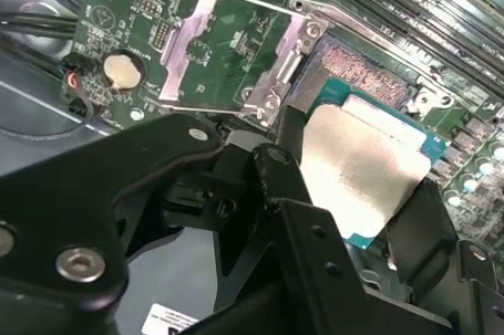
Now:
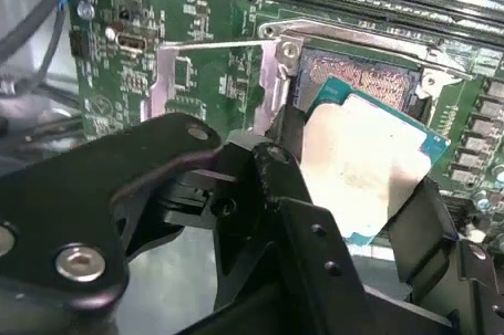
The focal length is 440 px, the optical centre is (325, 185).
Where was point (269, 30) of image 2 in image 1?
[299, 4]
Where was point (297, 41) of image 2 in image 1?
[322, 24]
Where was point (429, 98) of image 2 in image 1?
[416, 114]
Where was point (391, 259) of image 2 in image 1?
hidden
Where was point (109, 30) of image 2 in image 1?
out of view
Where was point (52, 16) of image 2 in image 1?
out of view
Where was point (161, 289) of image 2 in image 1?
hidden
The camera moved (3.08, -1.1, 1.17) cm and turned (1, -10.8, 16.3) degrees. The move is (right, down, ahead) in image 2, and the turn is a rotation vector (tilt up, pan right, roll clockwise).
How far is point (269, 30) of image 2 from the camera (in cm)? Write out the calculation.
Same point in image 1: (299, 4)
Lens distortion: small
Corrected for the turn = (299, 4) rotated by (-1, 10.8, -16.3) degrees = (333, 16)
Shift in x = 333 - 269 = 64 px
Pixels from centre = 333 - 325 = 8 px
Depth = (focal length · move right - pixels from centre · move ahead) / shift = (440 · 3.08 - 8 · 1.17) / 64 = (1355.2 - 9.36) / 64 = 1345.84 / 64 = 21.0 cm
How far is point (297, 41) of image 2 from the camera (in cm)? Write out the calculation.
Same point in image 1: (322, 24)
Lens distortion: small
Corrected for the turn = (322, 24) rotated by (-1, 10.8, -16.3) degrees = (360, 27)
Shift in x = 360 - 297 = 63 px
Pixels from centre = 360 - 325 = 35 px
Depth = (focal length · move right - pixels from centre · move ahead) / shift = (440 · 3.08 - 35 · 1.17) / 63 = (1355.2 - 40.95) / 63 = 1314.25 / 63 = 20.9 cm
